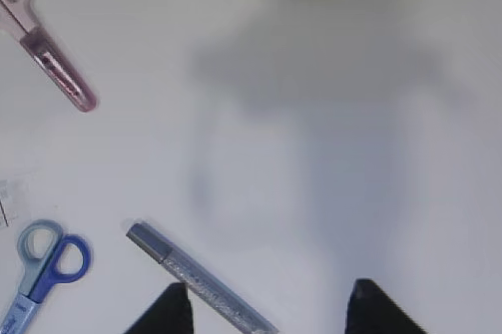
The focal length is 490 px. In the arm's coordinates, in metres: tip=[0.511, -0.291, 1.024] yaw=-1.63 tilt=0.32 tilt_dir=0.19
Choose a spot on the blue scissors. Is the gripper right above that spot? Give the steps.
Blue scissors: at (42, 275)
Spot straight below the gripper: (286, 192)
Gap right in the image ≈ -0.178 m
Gap up in the image ≈ -0.062 m
Image right, in the arm's axes = (cos(yaw), sin(yaw)) = (cos(-1.63), sin(-1.63)) = (-0.059, -0.998)
Image up, in the arm's axes = (-sin(yaw), cos(yaw)) = (0.998, -0.059)
Move = gap right × image right + gap up × image up = -0.178 × (-0.059, -0.998) + (-0.062) × (0.998, -0.059) = (-0.051, 0.181) m
Target = tip + move = (0.511, -0.291) + (-0.051, 0.181) = (0.460, -0.110) m
Length of the move = √((-0.051)² + 0.181²) = 0.188 m
Lined up (within 0.02 m)? 0.188 ≥ 0.02, so no
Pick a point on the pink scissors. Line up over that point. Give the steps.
Pink scissors: at (15, 17)
Spot straight below the gripper: (286, 192)
Gap right in the image ≈ -0.197 m
Gap up in the image ≈ 0.125 m
Image right, in the arm's axes = (cos(yaw), sin(yaw)) = (cos(-1.63), sin(-1.63)) = (-0.059, -0.998)
Image up, in the arm's axes = (-sin(yaw), cos(yaw)) = (0.998, -0.059)
Move = gap right × image right + gap up × image up = -0.197 × (-0.059, -0.998) + 0.125 × (0.998, -0.059) = (0.136, 0.189) m
Target = tip + move = (0.511, -0.291) + (0.136, 0.189) = (0.647, -0.102) m
Length of the move = √(0.136² + 0.189²) = 0.233 m
Lined up to begin with (within 0.02 m)? 0.233 ≥ 0.02, so no
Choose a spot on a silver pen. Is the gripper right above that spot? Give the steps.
Silver pen: at (166, 253)
Spot straight below the gripper: (286, 192)
Gap right in the image ≈ -0.086 m
Gap up in the image ≈ -0.043 m
Image right, in the arm's axes = (cos(yaw), sin(yaw)) = (cos(-1.63), sin(-1.63)) = (-0.059, -0.998)
Image up, in the arm's axes = (-sin(yaw), cos(yaw)) = (0.998, -0.059)
Move = gap right × image right + gap up × image up = -0.086 × (-0.059, -0.998) + (-0.043) × (0.998, -0.059) = (-0.038, 0.088) m
Target = tip + move = (0.511, -0.291) + (-0.038, 0.088) = (0.473, -0.203) m
Length of the move = √((-0.038)² + 0.088²) = 0.096 m
Lined up (within 0.02 m)? 0.096 ≥ 0.02, so no
